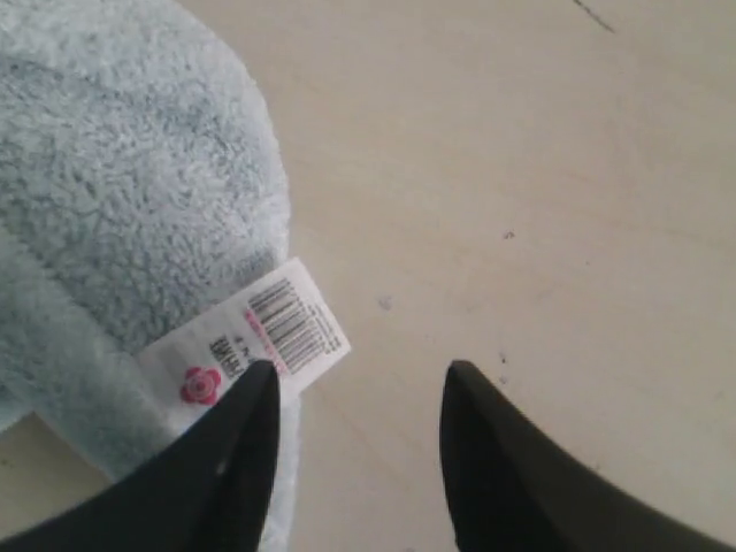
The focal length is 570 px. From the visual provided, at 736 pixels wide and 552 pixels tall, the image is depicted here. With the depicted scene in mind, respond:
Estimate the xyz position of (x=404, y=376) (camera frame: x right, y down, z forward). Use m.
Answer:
(0.011, 0.036, 0.163)

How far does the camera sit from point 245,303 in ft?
0.457

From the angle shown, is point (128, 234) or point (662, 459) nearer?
point (128, 234)

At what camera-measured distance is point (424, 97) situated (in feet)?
0.580

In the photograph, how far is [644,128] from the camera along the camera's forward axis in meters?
0.172

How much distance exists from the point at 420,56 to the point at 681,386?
12.3 centimetres

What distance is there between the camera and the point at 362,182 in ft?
0.566

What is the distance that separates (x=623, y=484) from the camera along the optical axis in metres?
0.156

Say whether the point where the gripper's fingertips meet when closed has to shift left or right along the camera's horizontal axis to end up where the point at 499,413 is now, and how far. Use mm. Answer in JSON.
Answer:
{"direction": "right", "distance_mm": 23}

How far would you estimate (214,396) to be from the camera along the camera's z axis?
13.1 cm

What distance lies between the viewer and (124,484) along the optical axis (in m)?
0.072

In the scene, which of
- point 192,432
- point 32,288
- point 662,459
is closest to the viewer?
point 192,432

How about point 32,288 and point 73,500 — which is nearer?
point 32,288

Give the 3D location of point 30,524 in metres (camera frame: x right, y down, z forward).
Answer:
(-0.095, 0.077, 0.162)

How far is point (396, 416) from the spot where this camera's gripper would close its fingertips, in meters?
0.045

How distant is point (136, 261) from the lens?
0.417ft

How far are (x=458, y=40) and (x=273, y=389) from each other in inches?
4.97

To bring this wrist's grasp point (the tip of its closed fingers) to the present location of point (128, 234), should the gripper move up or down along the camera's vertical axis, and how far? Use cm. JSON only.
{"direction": "up", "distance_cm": 3.6}

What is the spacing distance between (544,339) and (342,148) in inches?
3.25

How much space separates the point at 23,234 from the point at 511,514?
0.353 ft

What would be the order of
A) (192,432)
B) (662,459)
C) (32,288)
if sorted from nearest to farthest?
(192,432), (32,288), (662,459)

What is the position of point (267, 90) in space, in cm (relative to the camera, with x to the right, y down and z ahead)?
(-3.1, -5.1, 17.9)

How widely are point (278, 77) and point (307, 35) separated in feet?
0.055

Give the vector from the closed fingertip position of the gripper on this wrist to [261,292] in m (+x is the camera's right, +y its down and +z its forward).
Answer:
(-0.026, -0.022, 0.021)

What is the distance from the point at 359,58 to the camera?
0.591ft

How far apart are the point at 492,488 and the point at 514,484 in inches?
0.40

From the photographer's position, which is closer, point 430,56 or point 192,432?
point 192,432
